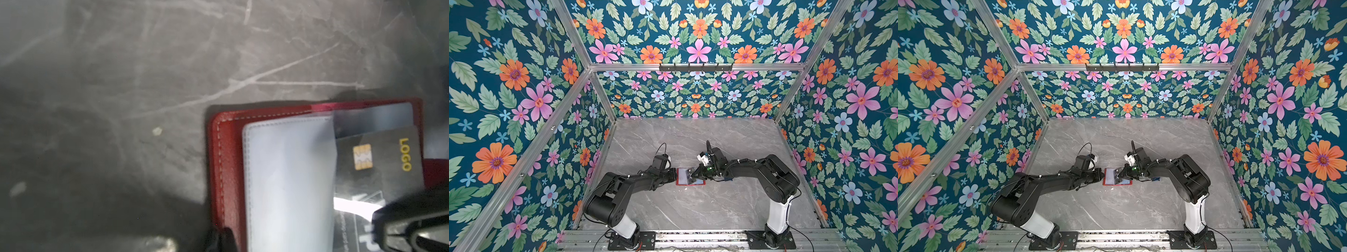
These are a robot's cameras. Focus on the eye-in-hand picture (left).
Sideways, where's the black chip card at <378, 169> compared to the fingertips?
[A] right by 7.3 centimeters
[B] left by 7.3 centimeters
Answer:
[A] right by 7.3 centimeters
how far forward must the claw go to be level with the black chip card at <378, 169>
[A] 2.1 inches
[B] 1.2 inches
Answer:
[B] 1.2 inches
